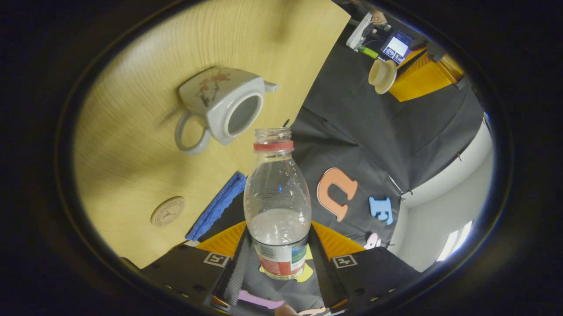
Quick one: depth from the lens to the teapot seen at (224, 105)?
0.094 meters
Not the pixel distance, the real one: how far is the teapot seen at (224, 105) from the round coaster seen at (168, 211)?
0.281 meters
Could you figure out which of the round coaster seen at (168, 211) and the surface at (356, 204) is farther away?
the surface at (356, 204)
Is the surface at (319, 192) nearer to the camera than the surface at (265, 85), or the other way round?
the surface at (265, 85)
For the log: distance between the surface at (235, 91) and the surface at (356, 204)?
1.006 meters
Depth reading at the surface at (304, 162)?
0.794 meters
